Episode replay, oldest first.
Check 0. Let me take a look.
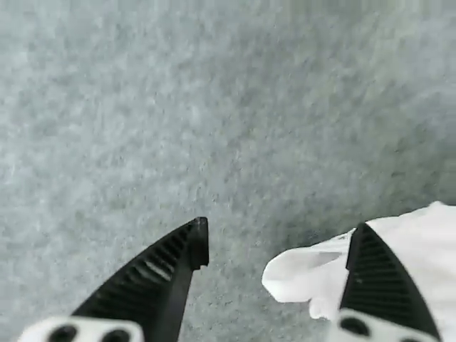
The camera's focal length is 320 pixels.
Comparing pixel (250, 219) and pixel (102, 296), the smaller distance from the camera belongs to pixel (102, 296).
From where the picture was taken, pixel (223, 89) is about 0.181 meters away.
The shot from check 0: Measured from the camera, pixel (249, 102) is 0.183 meters away.
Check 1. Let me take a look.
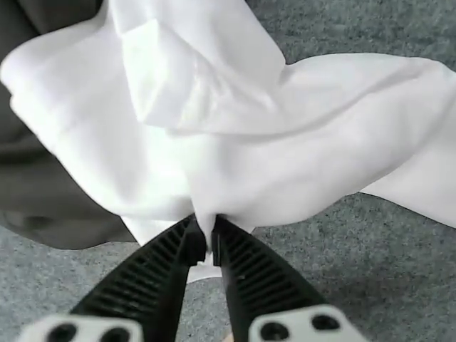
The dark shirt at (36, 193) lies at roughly 0.181 meters from the camera.
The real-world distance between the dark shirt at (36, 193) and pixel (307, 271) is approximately 0.181 meters.
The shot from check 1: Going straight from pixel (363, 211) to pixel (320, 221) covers 0.028 meters.
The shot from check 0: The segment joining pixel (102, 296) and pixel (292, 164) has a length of 0.133 meters.
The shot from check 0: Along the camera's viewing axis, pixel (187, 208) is 0.193 meters out.
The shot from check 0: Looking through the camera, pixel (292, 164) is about 0.191 meters away.
